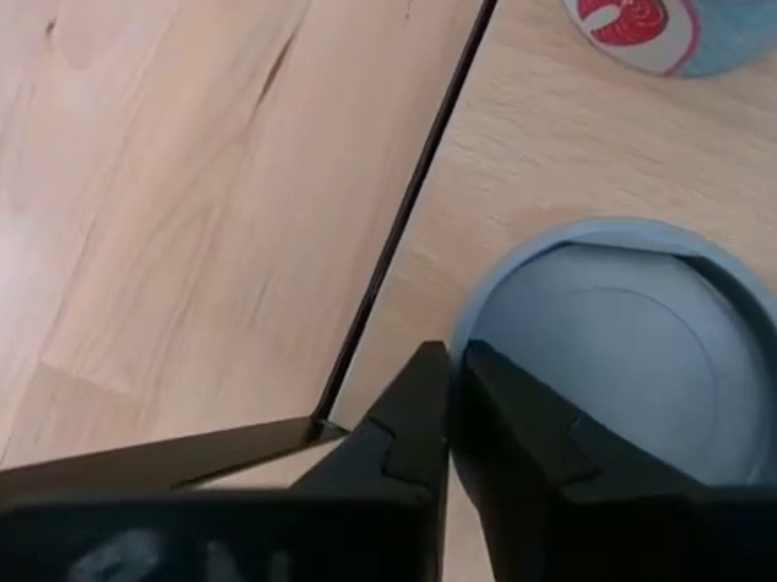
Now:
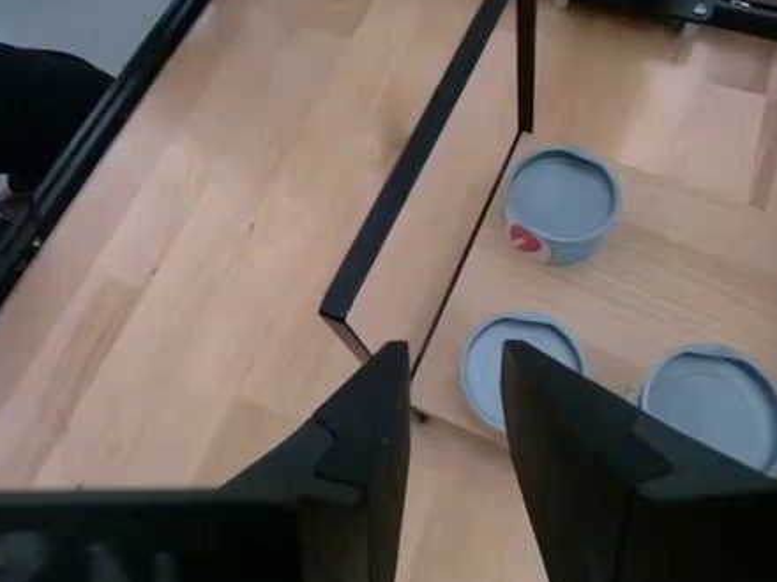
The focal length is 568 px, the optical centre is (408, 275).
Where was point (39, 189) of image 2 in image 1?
out of view
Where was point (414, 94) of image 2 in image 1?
out of view
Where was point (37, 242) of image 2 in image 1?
out of view
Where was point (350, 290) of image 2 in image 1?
moved
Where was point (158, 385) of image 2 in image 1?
out of view
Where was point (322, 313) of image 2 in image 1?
moved
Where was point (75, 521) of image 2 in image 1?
on the gripper
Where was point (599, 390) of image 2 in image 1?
on the gripper
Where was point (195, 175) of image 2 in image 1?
out of view
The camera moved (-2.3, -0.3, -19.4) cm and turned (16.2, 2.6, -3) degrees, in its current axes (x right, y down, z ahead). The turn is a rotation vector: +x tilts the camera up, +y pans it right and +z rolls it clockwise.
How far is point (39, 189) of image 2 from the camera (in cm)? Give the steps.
In image 1: out of view, so can't triangulate
Depth by eye ≈ 42.7 cm
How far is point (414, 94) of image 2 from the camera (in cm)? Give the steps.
In image 1: out of view, so can't triangulate
Depth by eye ≈ 44.4 cm
